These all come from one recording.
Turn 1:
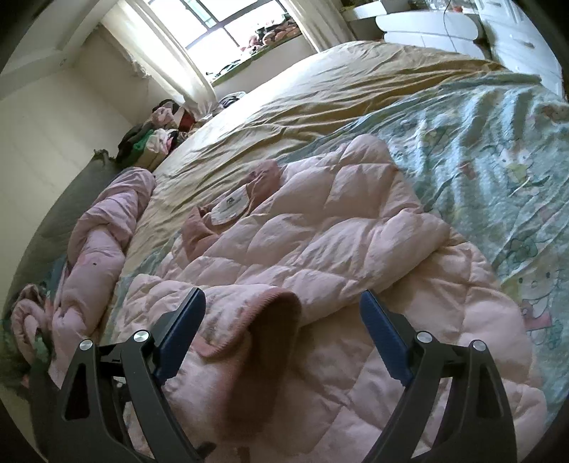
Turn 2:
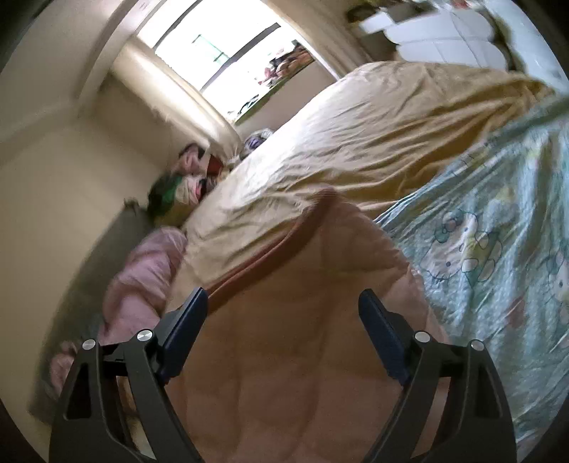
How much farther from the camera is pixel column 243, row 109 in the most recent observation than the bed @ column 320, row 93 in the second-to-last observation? 177.5 centimetres.
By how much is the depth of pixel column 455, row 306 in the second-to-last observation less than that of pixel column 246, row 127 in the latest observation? 219.0 centimetres.
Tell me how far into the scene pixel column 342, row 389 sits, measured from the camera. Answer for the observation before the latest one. Around 13.9 centimetres.
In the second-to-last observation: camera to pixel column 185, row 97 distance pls Around 189.2 centimetres.
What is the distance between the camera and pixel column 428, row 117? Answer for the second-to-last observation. Around 26.7 centimetres.
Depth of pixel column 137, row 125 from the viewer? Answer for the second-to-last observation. Around 157.2 centimetres.
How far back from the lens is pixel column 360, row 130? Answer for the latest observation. Around 52.2 centimetres.
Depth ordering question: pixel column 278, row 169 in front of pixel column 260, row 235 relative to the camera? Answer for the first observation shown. No.
